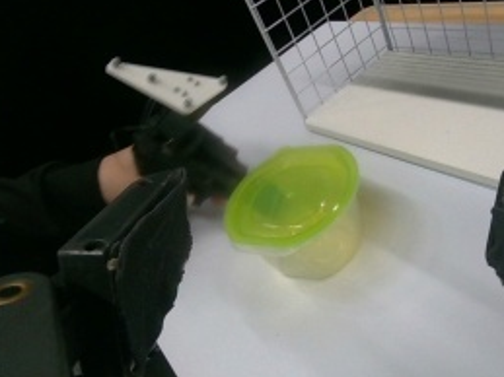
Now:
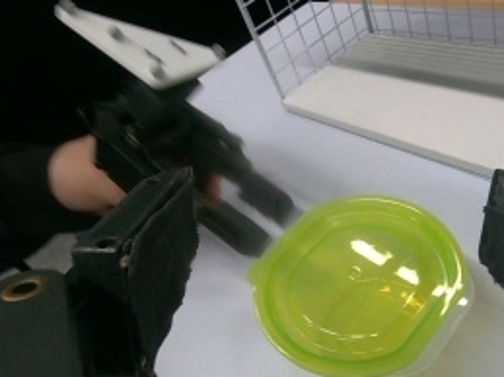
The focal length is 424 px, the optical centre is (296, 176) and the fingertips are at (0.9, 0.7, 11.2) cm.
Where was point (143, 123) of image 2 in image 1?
[174, 142]
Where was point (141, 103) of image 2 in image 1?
[172, 127]
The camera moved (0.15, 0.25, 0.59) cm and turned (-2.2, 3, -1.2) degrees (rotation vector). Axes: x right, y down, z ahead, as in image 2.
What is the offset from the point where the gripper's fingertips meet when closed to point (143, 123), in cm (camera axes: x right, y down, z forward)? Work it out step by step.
Match in image 1: (174, 142)
Lens distortion: small
Without the rotation = (174, 142) rotated by (2.2, -3, 1.2) degrees = (150, 122)
Disparity in x = 150 − 143 = 7 px, too small to triangulate
Depth by eye ≈ 26.5 cm
Right of the camera = (x − centre x) × depth / focal length = (143 − 296) × 26.5 / 424 = -9.6 cm
Down from the camera = (y − centre y) × depth / focal length = (123 − 176) × 26.5 / 424 = -3.3 cm
From the fingertips = (right, down, depth) − fingertips = (-9.6, -3.3, 26.5) − (0.9, 0.7, 11.2) = (-10.5, -4.0, 15.3) cm
If I closed now, would that point be between the fingertips? no
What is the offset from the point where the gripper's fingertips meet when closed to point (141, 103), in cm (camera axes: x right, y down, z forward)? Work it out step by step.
Match in image 1: (172, 127)
Lens distortion: small
Without the rotation = (172, 127) rotated by (2.2, -3, 1.2) degrees = (148, 107)
Disparity in x = 148 − 141 = 7 px, too small to triangulate
Depth by eye ≈ 25.6 cm
Right of the camera = (x − centre x) × depth / focal length = (141 − 296) × 25.6 / 424 = -9.4 cm
Down from the camera = (y − centre y) × depth / focal length = (103 − 176) × 25.6 / 424 = -4.4 cm
From the fingertips = (right, down, depth) − fingertips = (-9.4, -4.4, 25.6) − (0.9, 0.7, 11.2) = (-10.3, -5.1, 14.4) cm
If I closed now, would that point be between the fingertips? no
